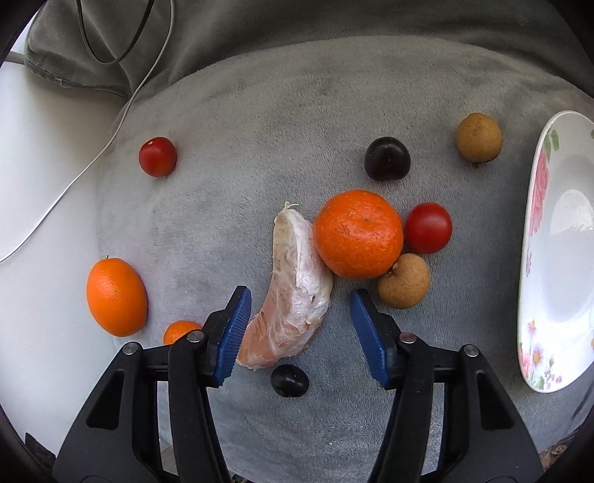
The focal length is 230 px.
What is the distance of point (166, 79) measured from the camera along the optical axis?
0.170 meters

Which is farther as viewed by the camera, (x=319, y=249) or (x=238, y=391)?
(x=238, y=391)

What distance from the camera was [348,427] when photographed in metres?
0.118

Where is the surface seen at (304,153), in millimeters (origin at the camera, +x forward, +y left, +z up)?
(122, -3, 45)

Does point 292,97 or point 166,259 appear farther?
point 166,259

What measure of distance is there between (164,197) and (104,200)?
13.3cm

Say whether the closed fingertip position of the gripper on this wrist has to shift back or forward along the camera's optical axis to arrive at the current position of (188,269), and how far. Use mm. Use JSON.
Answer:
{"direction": "forward", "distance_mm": 28}

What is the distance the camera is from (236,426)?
6.00 inches

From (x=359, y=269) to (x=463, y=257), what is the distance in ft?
0.204

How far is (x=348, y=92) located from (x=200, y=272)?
15.4cm

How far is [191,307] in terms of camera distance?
0.159 metres

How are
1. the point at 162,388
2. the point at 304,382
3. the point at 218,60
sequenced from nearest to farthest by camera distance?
the point at 304,382
the point at 218,60
the point at 162,388

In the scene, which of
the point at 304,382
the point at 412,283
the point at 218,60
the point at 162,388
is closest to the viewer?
the point at 412,283

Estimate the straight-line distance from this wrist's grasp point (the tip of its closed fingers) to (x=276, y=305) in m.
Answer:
0.021

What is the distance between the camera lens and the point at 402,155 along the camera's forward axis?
0.093m

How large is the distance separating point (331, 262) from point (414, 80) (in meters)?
0.115

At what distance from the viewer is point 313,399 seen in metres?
0.128

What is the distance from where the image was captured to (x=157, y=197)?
166 millimetres

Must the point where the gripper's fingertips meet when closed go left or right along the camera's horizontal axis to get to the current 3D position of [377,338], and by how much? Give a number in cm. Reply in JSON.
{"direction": "right", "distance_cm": 2.9}

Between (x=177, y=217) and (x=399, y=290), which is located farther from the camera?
(x=177, y=217)

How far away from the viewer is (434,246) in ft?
0.303

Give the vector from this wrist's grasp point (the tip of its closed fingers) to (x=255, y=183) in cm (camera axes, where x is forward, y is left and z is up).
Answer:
(0.4, 2.7, 6.7)

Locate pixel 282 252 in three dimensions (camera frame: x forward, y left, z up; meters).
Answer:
(0.115, 0.008, -0.009)

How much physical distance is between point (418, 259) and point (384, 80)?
101mm

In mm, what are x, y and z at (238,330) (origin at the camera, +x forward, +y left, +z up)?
(93, 27, -43)

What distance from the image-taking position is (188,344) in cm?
6.8

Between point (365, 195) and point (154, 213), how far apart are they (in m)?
0.169
